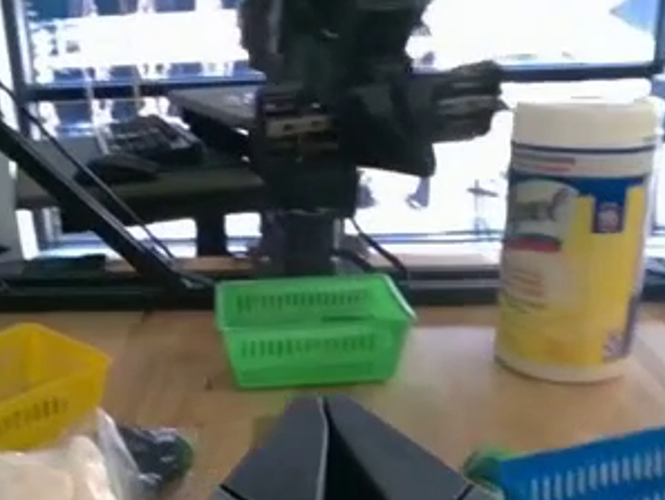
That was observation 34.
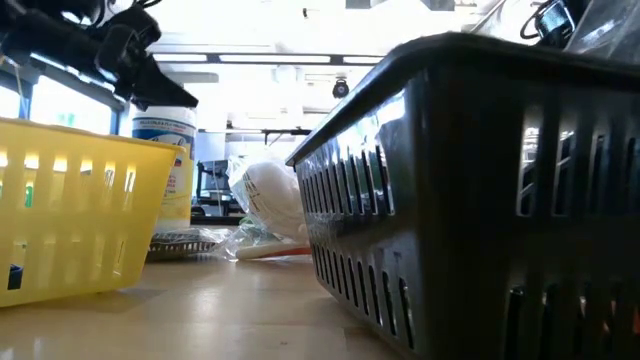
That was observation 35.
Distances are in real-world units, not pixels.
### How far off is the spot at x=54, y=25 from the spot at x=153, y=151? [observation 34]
255.8 centimeters.

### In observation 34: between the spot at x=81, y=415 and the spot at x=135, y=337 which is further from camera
The spot at x=135, y=337.

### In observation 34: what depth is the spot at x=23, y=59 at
330.5 centimeters.

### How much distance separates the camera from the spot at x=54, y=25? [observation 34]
328.0 centimeters.

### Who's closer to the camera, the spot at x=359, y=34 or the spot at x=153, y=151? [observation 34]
The spot at x=359, y=34.

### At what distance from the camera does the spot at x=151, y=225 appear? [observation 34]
101.7 centimeters.

